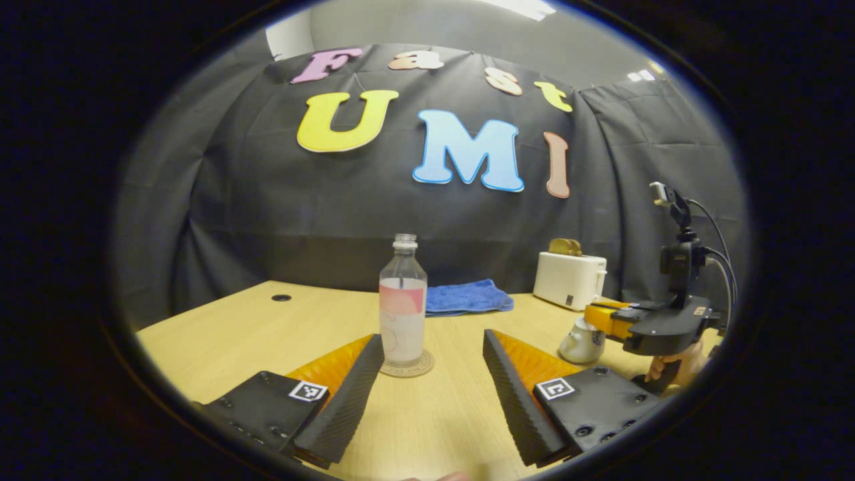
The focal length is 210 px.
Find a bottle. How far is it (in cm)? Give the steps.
Pixel: (402, 274)
Edges: (379, 300), (425, 300)
Apparent size = 425 − 379 = 46 px
Physical size ≈ 5.8 cm
Depth = focal length × physical size ÷ apparent size = 210 × 5.8 ÷ 46 = 26.5 cm
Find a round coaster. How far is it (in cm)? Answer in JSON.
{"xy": [411, 371], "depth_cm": 24.5}
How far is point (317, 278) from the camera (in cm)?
60.3
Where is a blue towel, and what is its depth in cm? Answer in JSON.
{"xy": [458, 299], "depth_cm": 52.8}
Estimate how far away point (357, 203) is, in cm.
59.5
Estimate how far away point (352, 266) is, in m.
0.612
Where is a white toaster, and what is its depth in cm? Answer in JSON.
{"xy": [571, 274], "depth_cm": 49.4}
